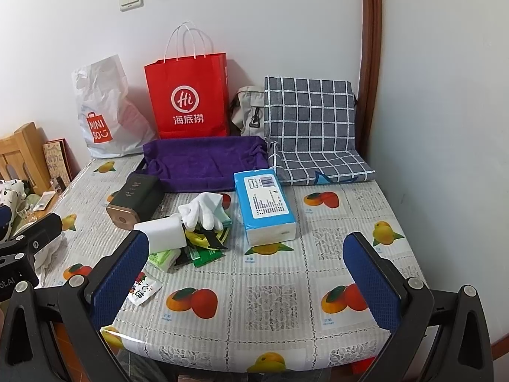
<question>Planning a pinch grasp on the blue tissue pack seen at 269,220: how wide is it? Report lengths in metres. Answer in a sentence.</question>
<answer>Width-wise, the blue tissue pack seen at 269,220 comes in at 0.087 m.</answer>
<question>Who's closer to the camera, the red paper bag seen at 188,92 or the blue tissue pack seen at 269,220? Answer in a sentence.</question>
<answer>In this photo, of the red paper bag seen at 188,92 and the blue tissue pack seen at 269,220, the one closer to the camera is the blue tissue pack.</answer>
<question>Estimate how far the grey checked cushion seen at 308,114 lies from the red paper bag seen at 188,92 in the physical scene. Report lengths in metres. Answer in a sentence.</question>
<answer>The grey checked cushion seen at 308,114 lies at a distance from the red paper bag seen at 188,92 of about 0.348 m.</answer>
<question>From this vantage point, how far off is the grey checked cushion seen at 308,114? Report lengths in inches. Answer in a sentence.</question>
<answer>The grey checked cushion seen at 308,114 sits 24.1 in from the camera.</answer>
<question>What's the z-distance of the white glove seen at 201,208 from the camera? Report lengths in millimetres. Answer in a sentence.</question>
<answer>The estimated depth of the white glove seen at 201,208 from the camera is 398 mm.</answer>
